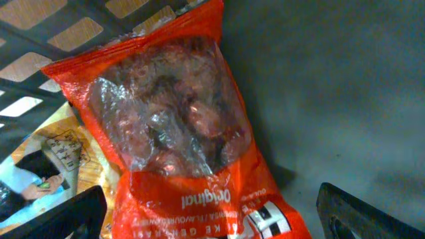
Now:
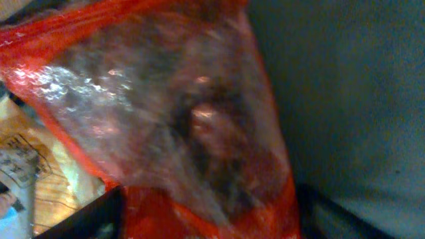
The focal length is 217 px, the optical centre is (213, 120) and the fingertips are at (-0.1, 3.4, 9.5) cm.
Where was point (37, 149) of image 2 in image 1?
[81, 141]
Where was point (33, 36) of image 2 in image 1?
[84, 62]
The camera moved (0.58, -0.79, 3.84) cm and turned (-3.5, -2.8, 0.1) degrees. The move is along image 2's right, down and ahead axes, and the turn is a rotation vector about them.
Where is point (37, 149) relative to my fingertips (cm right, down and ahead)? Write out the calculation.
Match in image 1: (81, 141)
Lens distortion: small
Without the rotation = (81, 141) rotated by (3.5, 2.8, -0.1) degrees = (96, 127)
Shift in x = 96 − 37 = 59 px
Pixels from centre = 96 − 213 = -117 px
Depth = (focal length × move right − pixels from centre × move ahead) / shift = (217 × 0.58 − (-117) × 3.84) / 59 = (125.86 − (-449.28)) / 59 = 575.14 / 59 = 9.7 cm
Right of the camera = (x − centre x) × depth / focal length = (37 − 213) × 9.7 / 217 = -7.9 cm
Down from the camera = (y − centre y) × depth / focal length = (149 − 120) × 9.7 / 217 = 1.3 cm
Offset = (right, down, depth) − fingertips = (-7.9, 1.3, 9.7) − (-0.1, 3.4, 9.5) = (-7.8, -2.1, 0.2) cm
Is that point where the fingertips would close? no
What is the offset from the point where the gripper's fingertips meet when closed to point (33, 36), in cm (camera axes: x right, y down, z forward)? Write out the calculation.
Match in image 1: (84, 62)
Lens distortion: small
Without the rotation = (84, 62) rotated by (3.5, 2.8, -0.1) degrees = (96, 50)
Shift in x = 96 − 33 = 63 px
Pixels from centre = 96 − 213 = -117 px
Depth = (focal length × move right − pixels from centre × move ahead) / shift = (217 × 0.58 − (-117) × 3.84) / 63 = (125.86 − (-449.28)) / 63 = 575.14 / 63 = 9.1 cm
Right of the camera = (x − centre x) × depth / focal length = (33 − 213) × 9.1 / 217 = -7.5 cm
Down from the camera = (y − centre y) × depth / focal length = (36 − 120) × 9.1 / 217 = -3.5 cm
Offset = (right, down, depth) − fingertips = (-7.5, -3.5, 9.1) − (-0.1, 3.4, 9.5) = (-7.4, -6.9, -0.4) cm
Is that point where the fingertips would close? no
